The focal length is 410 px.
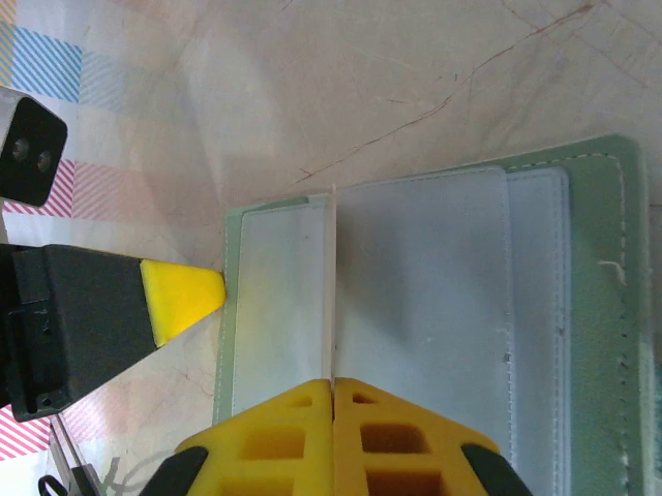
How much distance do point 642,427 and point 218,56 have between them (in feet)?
0.783

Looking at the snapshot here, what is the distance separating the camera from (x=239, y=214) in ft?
0.626

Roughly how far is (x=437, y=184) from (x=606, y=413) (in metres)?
0.064

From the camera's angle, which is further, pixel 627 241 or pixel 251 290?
pixel 251 290

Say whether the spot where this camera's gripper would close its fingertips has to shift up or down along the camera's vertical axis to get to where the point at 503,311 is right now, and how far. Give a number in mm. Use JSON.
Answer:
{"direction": "up", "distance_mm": 21}

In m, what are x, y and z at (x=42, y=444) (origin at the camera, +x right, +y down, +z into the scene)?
(-0.423, 0.292, 0.602)

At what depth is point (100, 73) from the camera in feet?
1.528

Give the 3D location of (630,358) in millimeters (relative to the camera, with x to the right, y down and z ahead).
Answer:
(55, 20, 73)

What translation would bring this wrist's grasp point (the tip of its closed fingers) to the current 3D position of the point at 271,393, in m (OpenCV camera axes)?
(-0.023, 0.023, 0.070)

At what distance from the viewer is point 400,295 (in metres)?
0.116

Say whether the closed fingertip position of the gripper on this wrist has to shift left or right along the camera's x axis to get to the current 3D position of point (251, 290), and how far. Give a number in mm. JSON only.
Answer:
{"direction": "left", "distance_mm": 34}

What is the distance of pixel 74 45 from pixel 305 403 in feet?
2.464

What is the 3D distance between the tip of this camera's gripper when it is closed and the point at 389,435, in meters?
0.023

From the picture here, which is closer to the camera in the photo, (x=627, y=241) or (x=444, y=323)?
(x=627, y=241)

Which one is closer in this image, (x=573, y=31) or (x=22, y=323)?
(x=573, y=31)

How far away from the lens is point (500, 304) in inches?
3.69

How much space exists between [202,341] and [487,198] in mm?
174

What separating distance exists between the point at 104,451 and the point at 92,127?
35.6cm

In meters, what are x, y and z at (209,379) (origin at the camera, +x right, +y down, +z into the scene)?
(-0.061, 0.068, 0.212)

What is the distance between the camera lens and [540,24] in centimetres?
9.5

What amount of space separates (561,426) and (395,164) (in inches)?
3.16

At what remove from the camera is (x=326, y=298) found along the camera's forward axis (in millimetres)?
140

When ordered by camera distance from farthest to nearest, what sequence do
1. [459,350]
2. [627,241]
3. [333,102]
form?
[333,102]
[459,350]
[627,241]

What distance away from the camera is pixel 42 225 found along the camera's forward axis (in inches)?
23.50

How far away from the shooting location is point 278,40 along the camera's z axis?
0.590 ft

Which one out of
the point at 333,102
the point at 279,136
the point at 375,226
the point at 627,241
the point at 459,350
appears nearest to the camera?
the point at 627,241

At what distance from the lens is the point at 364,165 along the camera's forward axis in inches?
5.33
